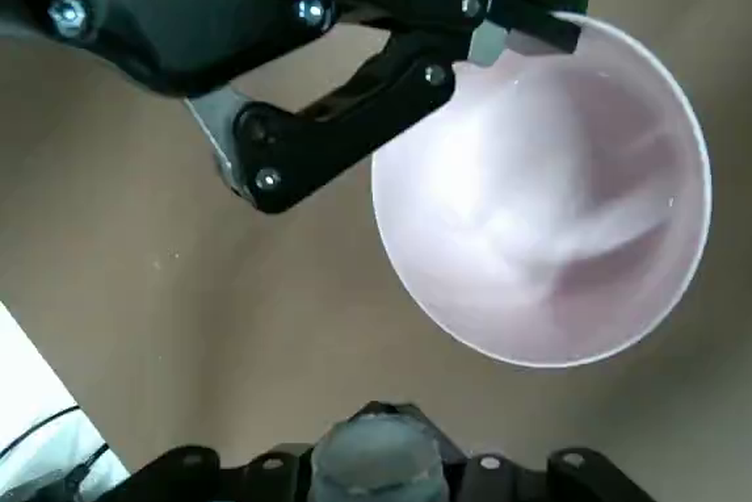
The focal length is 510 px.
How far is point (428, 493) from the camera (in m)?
0.09
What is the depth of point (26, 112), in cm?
52.9
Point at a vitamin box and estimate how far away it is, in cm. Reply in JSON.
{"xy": [376, 457], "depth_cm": 9.9}
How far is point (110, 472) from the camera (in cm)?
49.6
